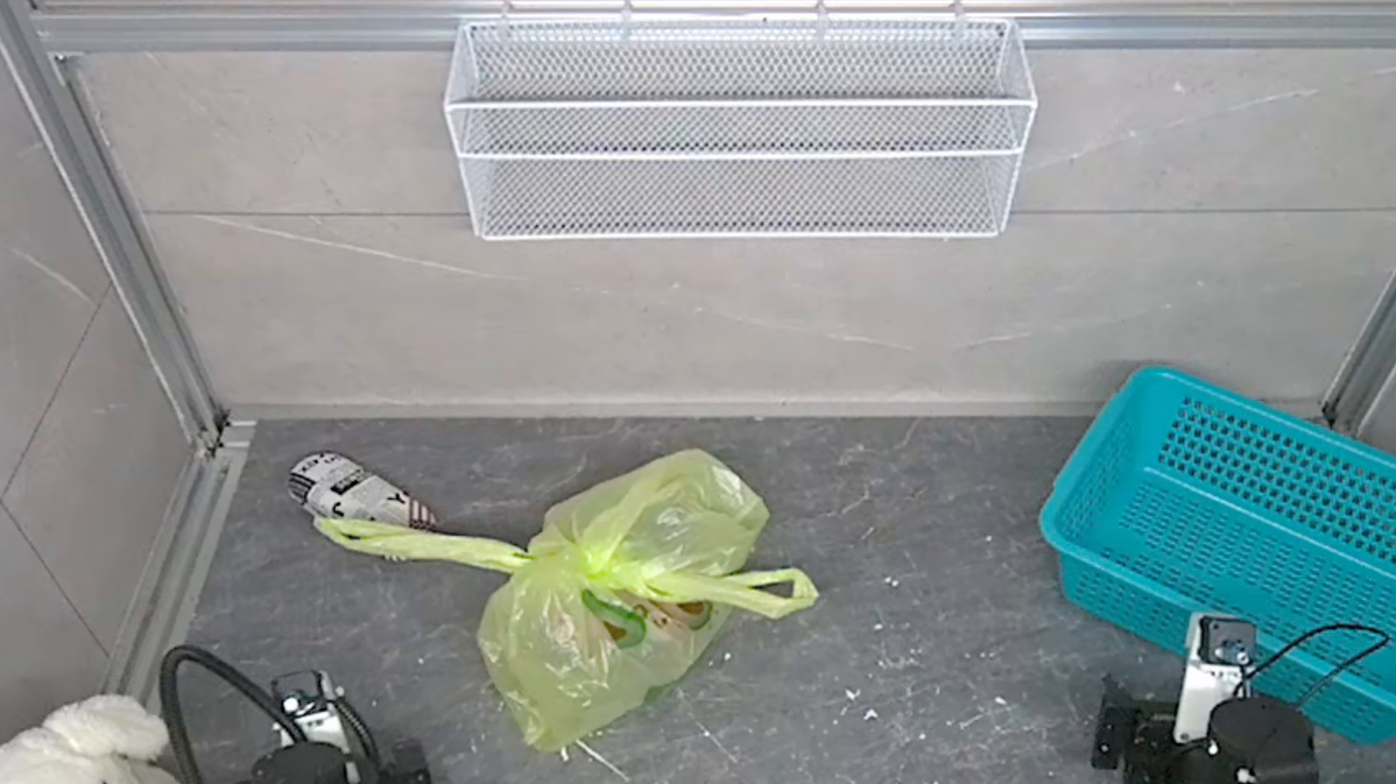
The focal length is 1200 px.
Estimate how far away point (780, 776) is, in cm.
97.6
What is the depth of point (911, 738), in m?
0.999
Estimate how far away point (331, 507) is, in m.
1.117
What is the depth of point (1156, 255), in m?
1.117
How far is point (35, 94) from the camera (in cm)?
95.4
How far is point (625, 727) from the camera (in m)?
1.000
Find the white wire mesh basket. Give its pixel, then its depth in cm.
(888, 140), 90.0 cm
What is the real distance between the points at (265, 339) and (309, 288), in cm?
8.5
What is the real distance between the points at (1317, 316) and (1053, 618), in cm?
42.4
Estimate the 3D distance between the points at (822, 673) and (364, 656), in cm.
40.3
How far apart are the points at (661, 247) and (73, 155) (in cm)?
49.9
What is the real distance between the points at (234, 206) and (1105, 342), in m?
0.842
